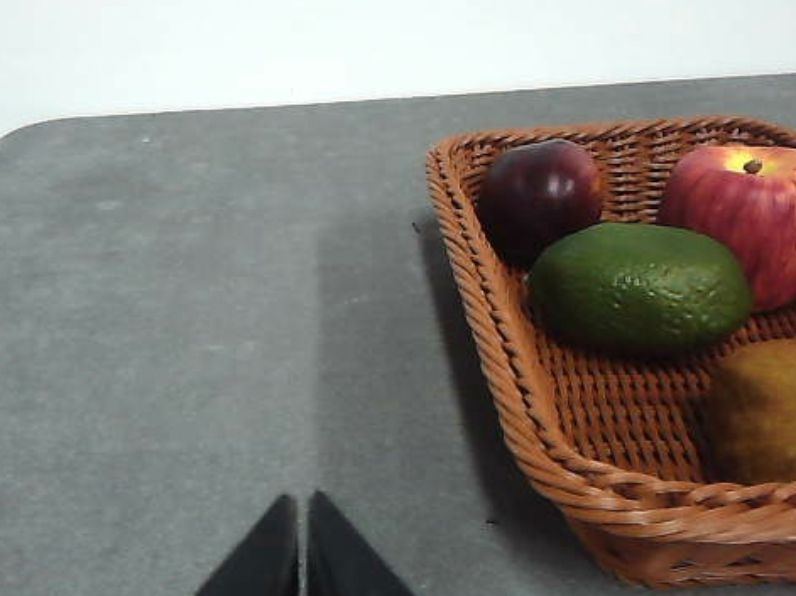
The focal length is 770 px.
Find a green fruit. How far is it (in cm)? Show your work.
Position in the image: (649, 289)
Endpoints: (636, 354), (644, 224)
Apparent span = sqrt((644 - 636)^2 + (354 - 224)^2) = 130 px
Physical span ≈ 5.4 cm
Depth = focal length * physical span / apparent span = 770 * 5.4 / 130 = 32.0 cm
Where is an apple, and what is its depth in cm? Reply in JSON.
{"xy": [761, 200], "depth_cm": 31.8}
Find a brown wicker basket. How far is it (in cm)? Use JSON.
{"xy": [604, 436], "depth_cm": 29.0}
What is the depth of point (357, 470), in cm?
29.7
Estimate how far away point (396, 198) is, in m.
0.514
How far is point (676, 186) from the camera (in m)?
0.341
